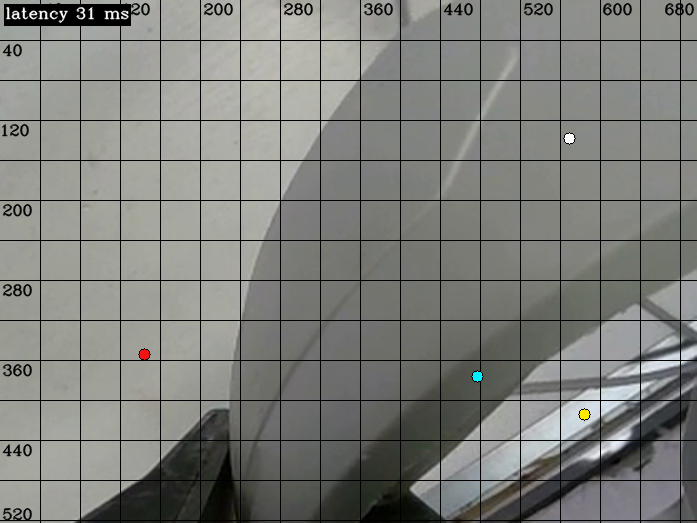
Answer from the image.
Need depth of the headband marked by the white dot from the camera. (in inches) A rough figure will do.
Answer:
About 3 inches.
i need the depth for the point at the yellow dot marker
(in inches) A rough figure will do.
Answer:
It's about 15 inches away.
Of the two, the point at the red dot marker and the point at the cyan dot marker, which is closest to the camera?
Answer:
The point at the cyan dot marker is nearer.
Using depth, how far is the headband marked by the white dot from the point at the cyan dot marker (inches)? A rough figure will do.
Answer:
I get 1 inch.
